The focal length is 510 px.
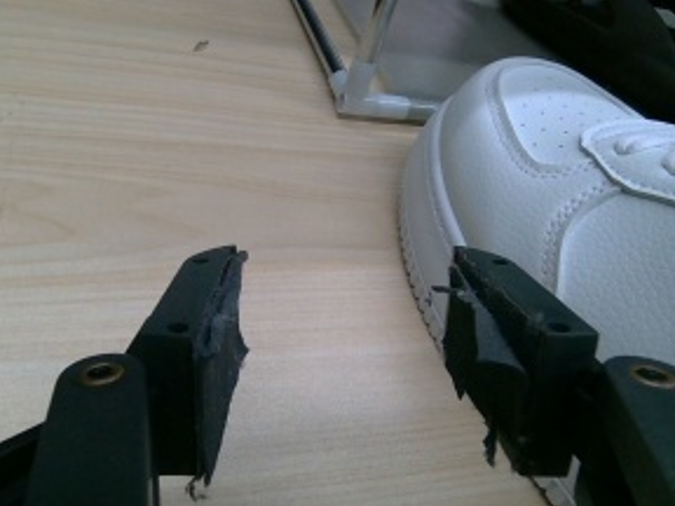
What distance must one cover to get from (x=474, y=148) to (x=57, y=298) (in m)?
0.140

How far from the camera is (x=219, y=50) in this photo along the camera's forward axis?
0.904 feet

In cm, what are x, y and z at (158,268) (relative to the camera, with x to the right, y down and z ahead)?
(-5.8, 0.5, 16.1)

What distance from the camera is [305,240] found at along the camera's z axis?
18.8 cm

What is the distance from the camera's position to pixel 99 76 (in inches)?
9.02

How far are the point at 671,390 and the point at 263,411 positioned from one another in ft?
0.319

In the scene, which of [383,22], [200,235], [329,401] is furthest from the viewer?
[383,22]

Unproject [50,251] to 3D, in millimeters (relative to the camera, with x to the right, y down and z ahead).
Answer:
(-91, 0, 154)

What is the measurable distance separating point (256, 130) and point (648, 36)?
271mm

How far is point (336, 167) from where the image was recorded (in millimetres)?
226

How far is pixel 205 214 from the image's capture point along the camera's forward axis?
0.604ft

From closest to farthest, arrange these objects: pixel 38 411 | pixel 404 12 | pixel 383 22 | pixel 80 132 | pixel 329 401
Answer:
1. pixel 38 411
2. pixel 329 401
3. pixel 80 132
4. pixel 383 22
5. pixel 404 12

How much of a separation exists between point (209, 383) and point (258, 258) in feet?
0.337

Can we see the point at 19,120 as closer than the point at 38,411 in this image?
No

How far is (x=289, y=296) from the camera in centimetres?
16.8

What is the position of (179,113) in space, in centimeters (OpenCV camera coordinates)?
(-7.1, -6.2, 22.4)

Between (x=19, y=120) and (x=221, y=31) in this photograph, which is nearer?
(x=19, y=120)

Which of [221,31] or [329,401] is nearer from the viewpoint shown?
[329,401]

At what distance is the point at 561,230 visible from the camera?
0.458 feet

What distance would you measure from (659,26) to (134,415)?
0.396m

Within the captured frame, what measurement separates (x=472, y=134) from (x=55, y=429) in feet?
0.516

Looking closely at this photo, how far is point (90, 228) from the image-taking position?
165 mm

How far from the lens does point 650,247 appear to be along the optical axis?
0.409 feet
